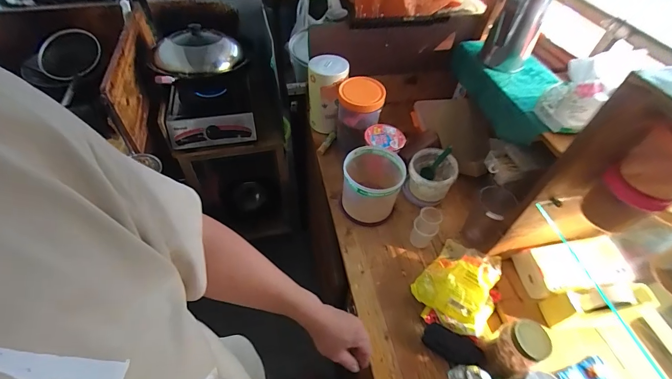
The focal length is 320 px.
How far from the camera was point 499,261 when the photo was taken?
2.317ft

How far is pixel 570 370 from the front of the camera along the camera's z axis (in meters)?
0.602

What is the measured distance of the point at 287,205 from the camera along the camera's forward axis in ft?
5.722

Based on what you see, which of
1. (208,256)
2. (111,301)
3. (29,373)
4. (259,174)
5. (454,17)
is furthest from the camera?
(259,174)

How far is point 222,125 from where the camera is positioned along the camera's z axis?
1114mm

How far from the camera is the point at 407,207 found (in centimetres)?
85.8

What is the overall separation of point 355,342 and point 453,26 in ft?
3.047

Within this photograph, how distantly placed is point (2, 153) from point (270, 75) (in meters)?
0.993

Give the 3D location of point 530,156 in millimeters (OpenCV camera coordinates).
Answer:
(476, -81, 796)

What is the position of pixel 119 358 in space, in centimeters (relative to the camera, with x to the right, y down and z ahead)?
(-13.0, 10.1, 19.5)

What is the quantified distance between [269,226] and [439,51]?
1143mm

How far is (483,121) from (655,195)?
603 mm

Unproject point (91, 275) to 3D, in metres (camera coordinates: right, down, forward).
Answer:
(-0.144, 0.051, 0.191)

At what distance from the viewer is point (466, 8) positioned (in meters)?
1.009

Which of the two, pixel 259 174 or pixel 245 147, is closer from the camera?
pixel 245 147

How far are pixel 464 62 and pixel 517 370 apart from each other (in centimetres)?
82.1

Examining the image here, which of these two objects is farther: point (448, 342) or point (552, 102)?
point (552, 102)

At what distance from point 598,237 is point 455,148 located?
1.560 ft

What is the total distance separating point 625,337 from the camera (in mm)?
649

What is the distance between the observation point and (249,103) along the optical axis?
127.8 cm

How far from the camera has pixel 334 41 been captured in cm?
96.6

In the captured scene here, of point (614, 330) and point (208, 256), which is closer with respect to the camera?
point (208, 256)

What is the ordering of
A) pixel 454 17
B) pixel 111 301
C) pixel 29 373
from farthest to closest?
pixel 454 17 > pixel 111 301 > pixel 29 373
